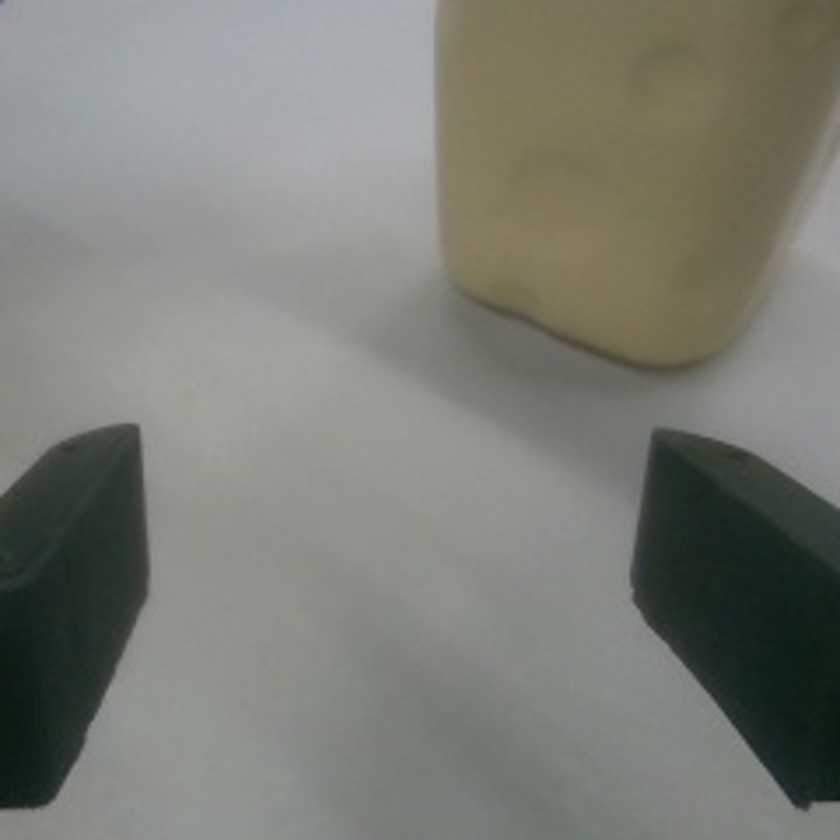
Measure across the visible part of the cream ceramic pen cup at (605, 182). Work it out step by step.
True size ≈ 8.2 cm
Edge pixels: (439, 182), (817, 182)
Size in pixels = 817 − 439 = 378 px
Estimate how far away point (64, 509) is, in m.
0.076
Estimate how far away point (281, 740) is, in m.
0.149
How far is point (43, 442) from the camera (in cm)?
20.4
